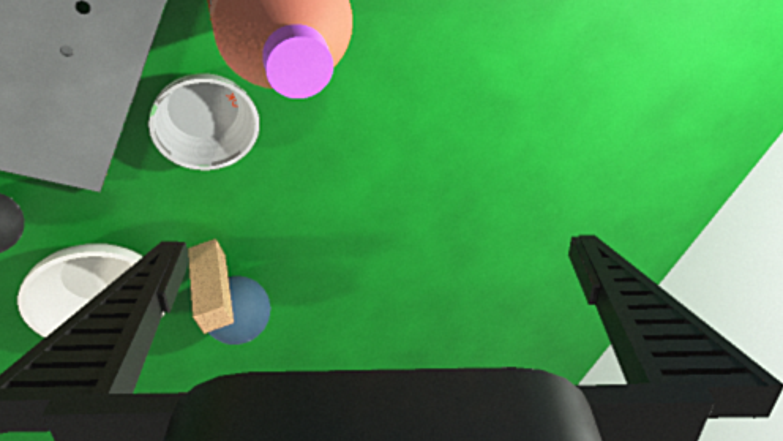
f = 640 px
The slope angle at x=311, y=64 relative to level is 0°.
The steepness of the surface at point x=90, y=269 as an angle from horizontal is 0°.
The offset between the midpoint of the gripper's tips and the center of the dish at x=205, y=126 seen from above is 11.8 centimeters.
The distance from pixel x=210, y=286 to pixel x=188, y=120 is 12.5 centimeters.
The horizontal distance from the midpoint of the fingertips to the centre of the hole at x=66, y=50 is 13.0 centimeters.
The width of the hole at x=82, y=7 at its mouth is 0.8 centimeters.
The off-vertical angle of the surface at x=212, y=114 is 90°.
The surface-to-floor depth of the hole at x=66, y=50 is 0.3 centimeters.
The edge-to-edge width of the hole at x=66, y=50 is 0.7 centimeters.
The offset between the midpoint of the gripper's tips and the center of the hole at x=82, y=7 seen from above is 10.7 centimeters.
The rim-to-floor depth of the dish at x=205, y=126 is 2.3 centimeters.
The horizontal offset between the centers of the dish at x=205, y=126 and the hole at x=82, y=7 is 9.8 centimeters.
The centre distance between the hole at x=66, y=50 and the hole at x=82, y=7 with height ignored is 3.0 centimeters.
